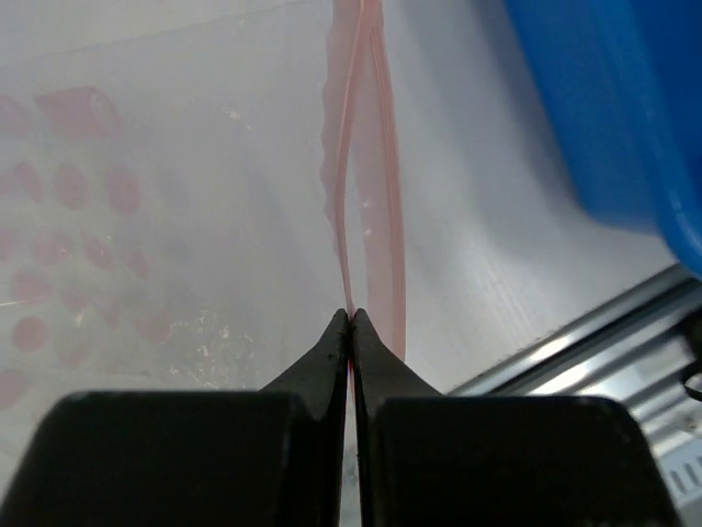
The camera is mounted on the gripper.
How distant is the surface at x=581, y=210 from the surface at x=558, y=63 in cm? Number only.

11.5

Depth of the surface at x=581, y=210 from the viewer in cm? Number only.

30.4

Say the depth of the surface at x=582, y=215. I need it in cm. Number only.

30.4

